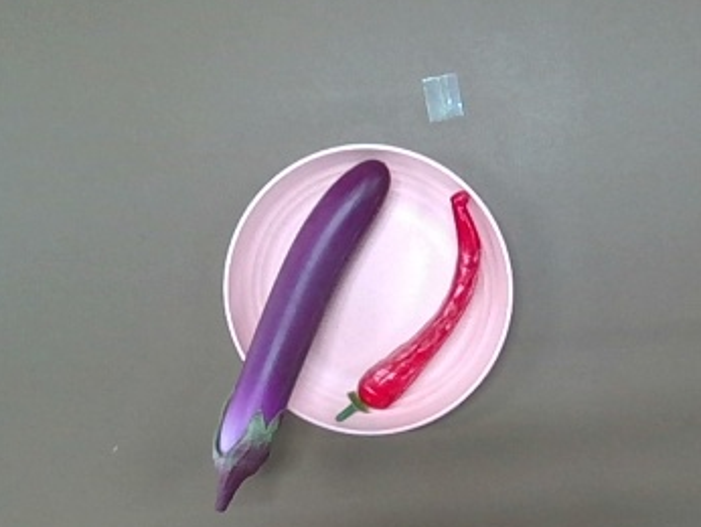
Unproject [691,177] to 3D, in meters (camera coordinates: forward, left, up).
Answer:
(0.524, -0.235, 0.060)

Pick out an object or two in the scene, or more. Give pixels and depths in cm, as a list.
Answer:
- plate (381,300): 55.4 cm

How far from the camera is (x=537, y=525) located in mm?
543

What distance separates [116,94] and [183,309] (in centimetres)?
15.8

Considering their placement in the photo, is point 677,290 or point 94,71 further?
point 94,71

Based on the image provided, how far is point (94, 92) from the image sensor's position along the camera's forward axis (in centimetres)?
59.2

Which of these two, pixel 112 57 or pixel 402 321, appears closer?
pixel 402 321

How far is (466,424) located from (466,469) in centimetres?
3.3

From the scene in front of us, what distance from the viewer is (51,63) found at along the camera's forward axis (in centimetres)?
59.7

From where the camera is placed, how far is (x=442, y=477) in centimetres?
55.5

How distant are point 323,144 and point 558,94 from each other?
167 mm

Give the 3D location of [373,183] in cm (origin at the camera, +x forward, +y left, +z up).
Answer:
(52.9, -1.7, 5.2)

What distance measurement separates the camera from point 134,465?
59.2 cm

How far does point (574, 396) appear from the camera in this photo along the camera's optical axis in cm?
53.9

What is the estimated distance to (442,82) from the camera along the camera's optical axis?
0.552 metres

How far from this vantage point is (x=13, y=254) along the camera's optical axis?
60.5 cm

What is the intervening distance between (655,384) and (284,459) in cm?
27.3
